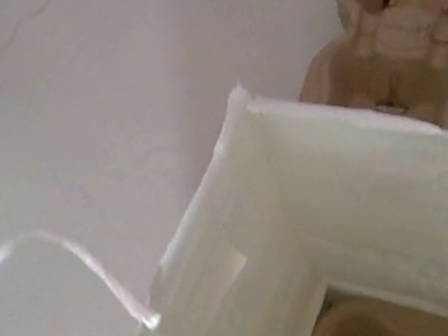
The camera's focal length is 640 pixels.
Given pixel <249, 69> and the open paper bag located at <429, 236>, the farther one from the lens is pixel <249, 69>.
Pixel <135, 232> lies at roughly 46.8 cm from the camera.
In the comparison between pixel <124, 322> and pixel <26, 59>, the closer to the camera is pixel <124, 322>.
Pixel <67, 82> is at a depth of 54.0 cm.
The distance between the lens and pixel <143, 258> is 45.9 cm.
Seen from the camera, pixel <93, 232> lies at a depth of 47.6 cm.
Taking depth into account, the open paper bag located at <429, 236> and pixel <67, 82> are 37.3 cm apart.
